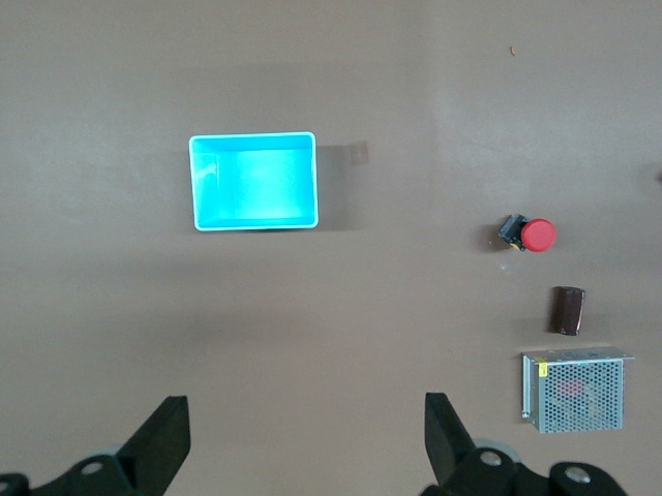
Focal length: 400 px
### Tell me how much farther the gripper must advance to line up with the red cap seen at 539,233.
About 0.295 m.

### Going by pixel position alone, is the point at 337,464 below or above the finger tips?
Below.

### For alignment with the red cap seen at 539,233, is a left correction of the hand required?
No.

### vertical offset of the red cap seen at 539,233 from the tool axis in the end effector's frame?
Up: 0.059 m.

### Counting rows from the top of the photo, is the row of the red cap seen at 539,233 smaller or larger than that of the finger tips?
Smaller.

